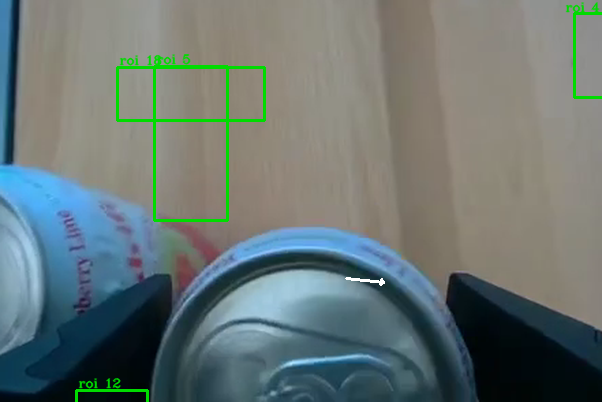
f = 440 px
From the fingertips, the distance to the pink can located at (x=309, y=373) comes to 3.3 centimeters.
